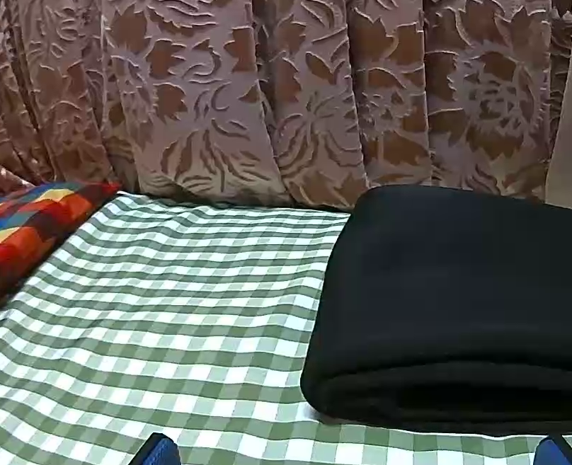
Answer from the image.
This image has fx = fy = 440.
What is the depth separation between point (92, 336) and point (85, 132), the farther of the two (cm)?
about 24.9cm
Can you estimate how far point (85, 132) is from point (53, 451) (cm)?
about 49.2cm
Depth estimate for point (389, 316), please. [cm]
about 24.1cm
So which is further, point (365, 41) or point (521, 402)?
point (365, 41)
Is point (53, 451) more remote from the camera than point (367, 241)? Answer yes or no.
no
